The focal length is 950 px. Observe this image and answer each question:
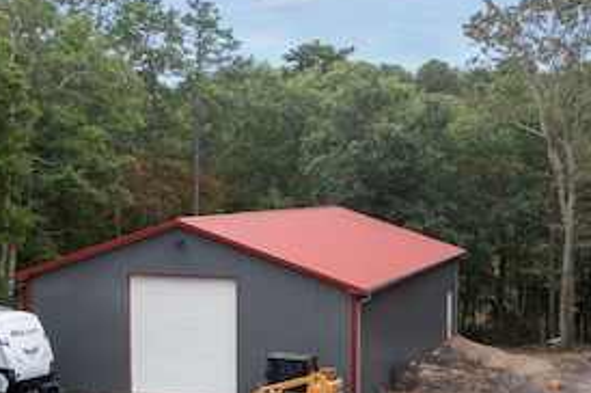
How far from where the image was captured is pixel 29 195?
99.1ft

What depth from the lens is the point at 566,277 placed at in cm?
3984

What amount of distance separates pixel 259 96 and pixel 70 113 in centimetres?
1974

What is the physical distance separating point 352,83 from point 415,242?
1089 cm

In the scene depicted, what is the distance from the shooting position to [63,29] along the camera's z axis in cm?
3023

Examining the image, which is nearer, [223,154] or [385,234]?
[385,234]

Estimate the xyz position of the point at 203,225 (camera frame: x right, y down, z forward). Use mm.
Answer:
(-2180, 689, 22441)

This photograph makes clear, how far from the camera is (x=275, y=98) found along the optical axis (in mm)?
46897

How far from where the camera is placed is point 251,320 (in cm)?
2121

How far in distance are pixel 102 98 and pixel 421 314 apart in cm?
1225

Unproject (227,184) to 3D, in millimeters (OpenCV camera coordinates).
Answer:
(-3321, -565, 46149)

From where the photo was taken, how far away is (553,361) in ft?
109

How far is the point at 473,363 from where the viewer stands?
29.9 m

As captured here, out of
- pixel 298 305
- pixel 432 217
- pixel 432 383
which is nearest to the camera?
pixel 298 305

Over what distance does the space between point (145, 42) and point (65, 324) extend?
890 inches

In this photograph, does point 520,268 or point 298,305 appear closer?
point 298,305

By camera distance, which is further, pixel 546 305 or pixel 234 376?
pixel 546 305

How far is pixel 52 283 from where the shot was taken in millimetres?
22771

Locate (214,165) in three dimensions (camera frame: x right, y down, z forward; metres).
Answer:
(-3.95, -1.51, 46.20)

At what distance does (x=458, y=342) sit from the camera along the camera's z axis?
110ft

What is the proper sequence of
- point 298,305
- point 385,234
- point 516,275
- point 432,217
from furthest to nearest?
point 516,275 > point 432,217 > point 385,234 > point 298,305

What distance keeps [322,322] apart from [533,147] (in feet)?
85.9

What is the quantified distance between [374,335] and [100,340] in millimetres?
6493
